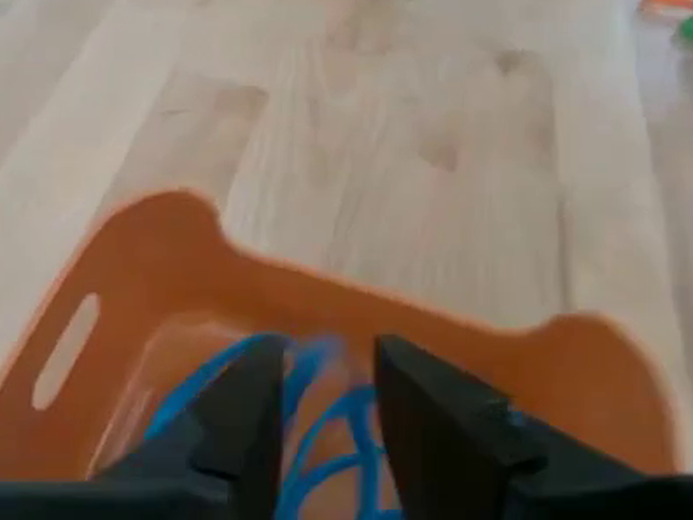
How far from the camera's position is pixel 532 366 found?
17.8 cm

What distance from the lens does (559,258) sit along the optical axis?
0.808 ft

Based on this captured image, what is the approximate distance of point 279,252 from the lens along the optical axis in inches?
8.71

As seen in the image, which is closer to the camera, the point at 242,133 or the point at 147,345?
the point at 147,345

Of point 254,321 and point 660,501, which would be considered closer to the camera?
point 660,501

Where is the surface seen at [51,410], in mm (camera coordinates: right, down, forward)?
(-77, 39, 138)

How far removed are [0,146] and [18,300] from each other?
7.7 centimetres

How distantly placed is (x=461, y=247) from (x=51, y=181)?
17.0 cm

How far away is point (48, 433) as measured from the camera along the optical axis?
138 mm

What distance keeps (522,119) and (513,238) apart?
7.5 cm

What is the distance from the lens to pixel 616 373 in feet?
0.521

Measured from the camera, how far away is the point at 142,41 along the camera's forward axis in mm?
274

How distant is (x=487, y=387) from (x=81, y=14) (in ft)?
0.941

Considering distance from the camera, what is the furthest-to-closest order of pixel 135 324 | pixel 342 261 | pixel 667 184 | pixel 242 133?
pixel 667 184 > pixel 242 133 > pixel 342 261 > pixel 135 324

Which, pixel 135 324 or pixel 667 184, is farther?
pixel 667 184

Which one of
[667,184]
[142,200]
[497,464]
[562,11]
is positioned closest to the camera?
[497,464]

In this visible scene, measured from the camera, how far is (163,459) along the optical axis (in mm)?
58

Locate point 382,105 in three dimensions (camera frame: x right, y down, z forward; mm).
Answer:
(16, -74, 279)

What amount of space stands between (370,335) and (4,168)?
0.534 ft

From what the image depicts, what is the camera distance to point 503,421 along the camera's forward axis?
7.3 centimetres

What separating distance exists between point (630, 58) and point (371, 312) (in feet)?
0.822

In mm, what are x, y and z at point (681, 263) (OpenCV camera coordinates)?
(140, 2, 258)

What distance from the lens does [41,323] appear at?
0.420 ft
